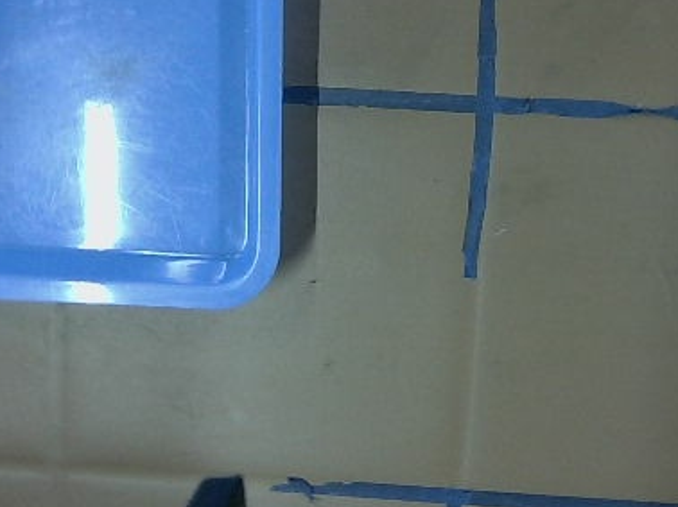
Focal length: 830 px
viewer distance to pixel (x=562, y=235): 0.473 m
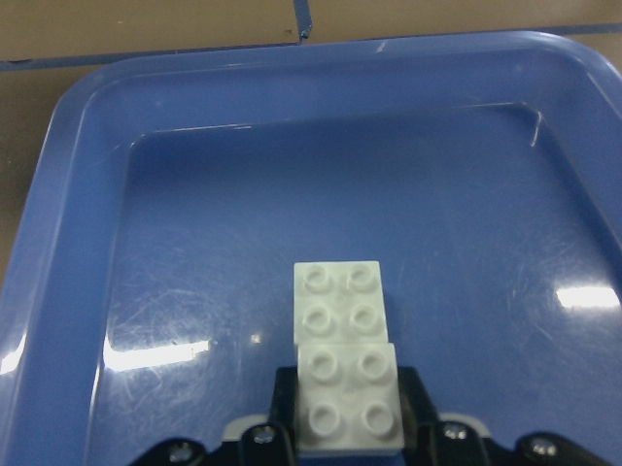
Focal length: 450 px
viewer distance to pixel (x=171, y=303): 0.182 m
